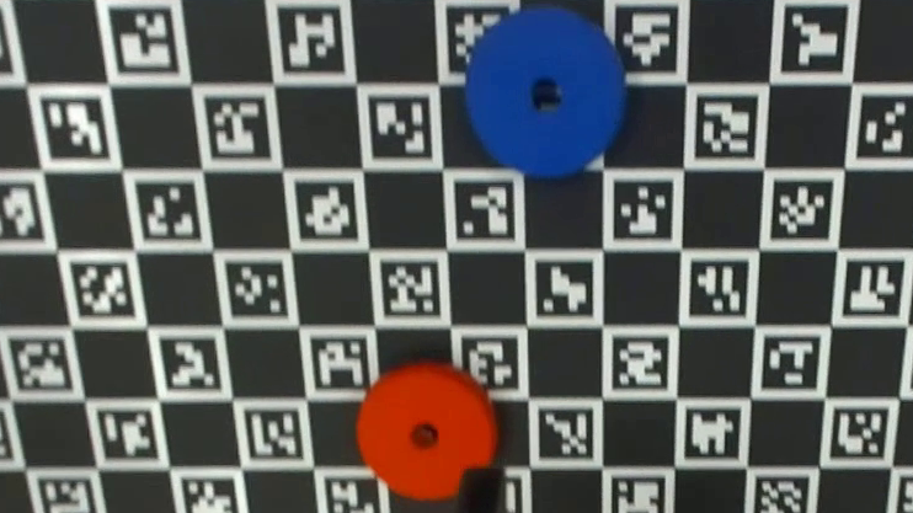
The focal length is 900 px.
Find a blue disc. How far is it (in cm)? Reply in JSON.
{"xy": [546, 79], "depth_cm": 21.0}
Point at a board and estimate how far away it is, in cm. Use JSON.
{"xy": [197, 220], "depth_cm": 22.9}
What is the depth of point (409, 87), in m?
0.219
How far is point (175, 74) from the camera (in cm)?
21.8
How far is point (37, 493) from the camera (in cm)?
25.2
